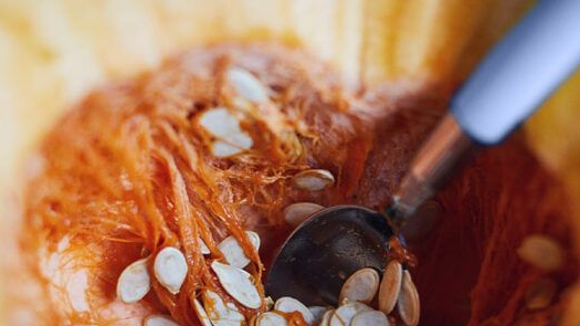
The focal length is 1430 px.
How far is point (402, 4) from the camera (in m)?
0.406
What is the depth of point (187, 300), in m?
0.471
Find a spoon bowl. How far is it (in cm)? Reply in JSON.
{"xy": [328, 253], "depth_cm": 47.2}
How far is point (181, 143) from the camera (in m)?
0.443
